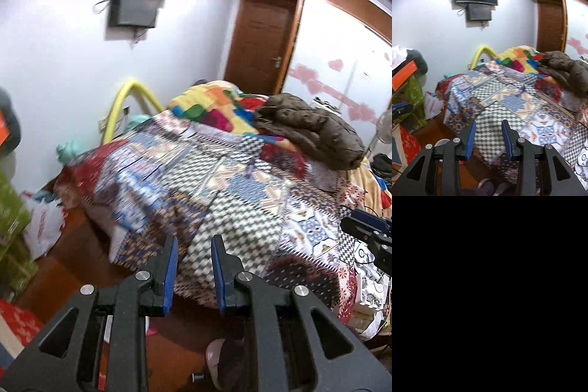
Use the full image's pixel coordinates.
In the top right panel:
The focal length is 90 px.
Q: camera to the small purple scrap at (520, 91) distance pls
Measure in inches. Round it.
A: 21 in.
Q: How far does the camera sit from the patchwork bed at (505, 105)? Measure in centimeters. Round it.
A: 45 cm.
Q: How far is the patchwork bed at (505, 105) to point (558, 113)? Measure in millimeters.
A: 295 mm.
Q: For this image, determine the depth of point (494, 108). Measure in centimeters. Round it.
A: 44 cm.
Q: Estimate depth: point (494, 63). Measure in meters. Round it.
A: 0.89 m.
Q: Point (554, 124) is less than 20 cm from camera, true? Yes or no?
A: No.
